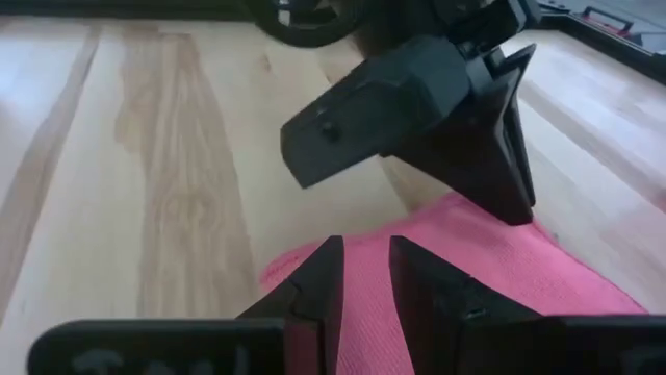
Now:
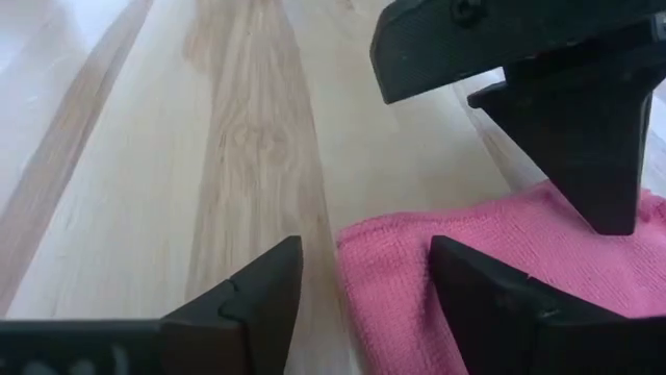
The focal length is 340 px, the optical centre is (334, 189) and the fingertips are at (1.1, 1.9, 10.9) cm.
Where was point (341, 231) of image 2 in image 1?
[264, 269]
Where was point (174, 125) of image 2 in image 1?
[113, 205]
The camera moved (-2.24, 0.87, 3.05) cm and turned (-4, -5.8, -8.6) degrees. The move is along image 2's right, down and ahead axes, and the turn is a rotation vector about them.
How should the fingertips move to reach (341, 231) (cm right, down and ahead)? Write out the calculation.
Match in image 1: (264, 269)
Lens distortion: small
With the camera's turn undone = (264, 269) rotated by (4, 5.8, 8.6) degrees = (291, 235)
Shift in x = 291 - 341 = -50 px
Pixels from centre = 291 - 334 = -43 px
Depth = (focal length * move right - pixels from centre * move ahead) / shift = (340 * (-2.24) - (-43) * 3.05) / (-50) = (-761.6 - (-131.15)) / (-50) = -630.45 / (-50) = 12.6 cm
Right of the camera = (x - centre x) * depth / focal length = (341 - 334) * 12.6 / 340 = 0.3 cm
Down from the camera = (y - centre y) * depth / focal length = (231 - 189) * 12.6 / 340 = 1.6 cm
Offset = (right, down, depth) - fingertips = (0.3, 1.6, 12.6) - (1.1, 1.9, 10.9) = (-0.8, -0.3, 1.7) cm
Between the fingers? no
